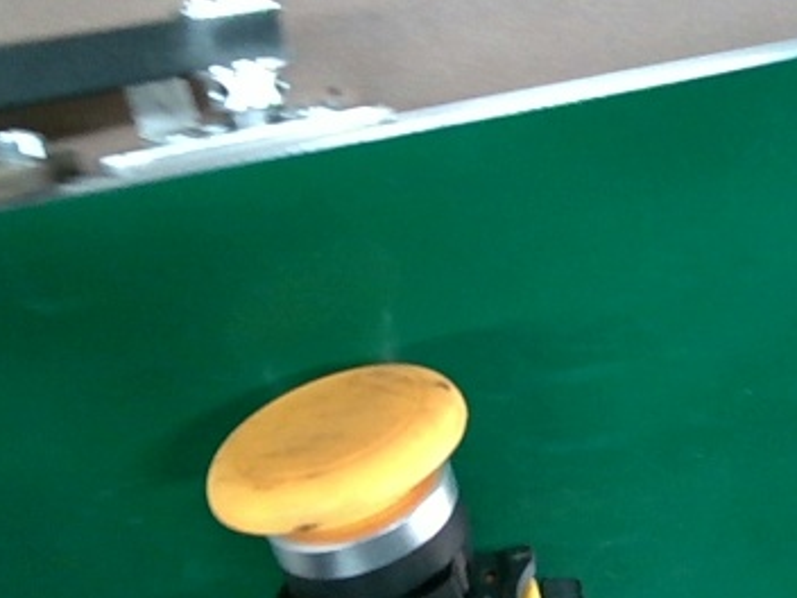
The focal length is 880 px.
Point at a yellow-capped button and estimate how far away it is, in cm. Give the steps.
Pixel: (331, 463)
Opposite edges: (218, 517), (461, 395)
Size in pixels = sqrt((461 - 218)**2 + (517 - 395)**2) = 272 px
Actual size ~ 4.0 cm
Distance from the camera = focal length * actual size / size in pixels = 880 * 4.0 / 272 = 12.9 cm
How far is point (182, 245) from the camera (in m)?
0.145
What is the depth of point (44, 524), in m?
0.153
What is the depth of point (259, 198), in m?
0.146
